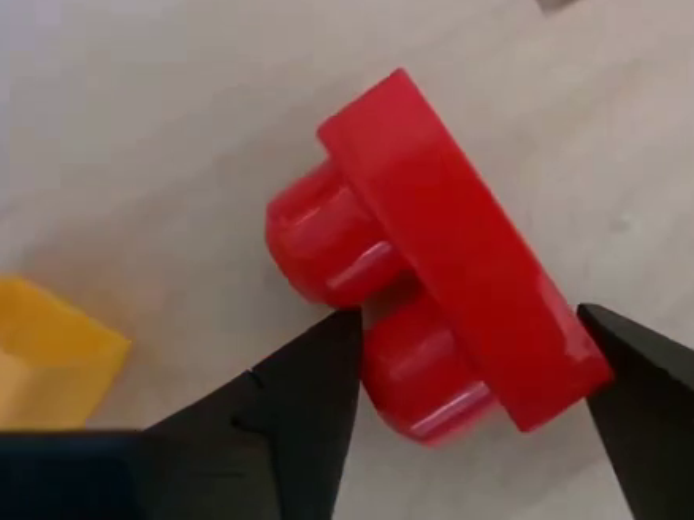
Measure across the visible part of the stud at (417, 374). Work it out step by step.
True span: about 2.5 cm
Endpoints: (381, 315), (451, 430)
Apparent span = sqrt((451 - 381)^2 + (430 - 315)^2) = 135 px
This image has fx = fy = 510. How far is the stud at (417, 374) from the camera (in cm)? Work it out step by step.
Distance = focal length * true span / apparent span = 510 * 2.5 / 135 = 9.4 cm
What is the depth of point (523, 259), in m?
0.085
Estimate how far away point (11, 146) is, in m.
0.113
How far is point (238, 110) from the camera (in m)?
0.117
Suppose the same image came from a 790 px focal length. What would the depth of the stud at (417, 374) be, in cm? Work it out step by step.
Distance = focal length * true span / apparent span = 790 * 2.5 / 135 = 14.6 cm
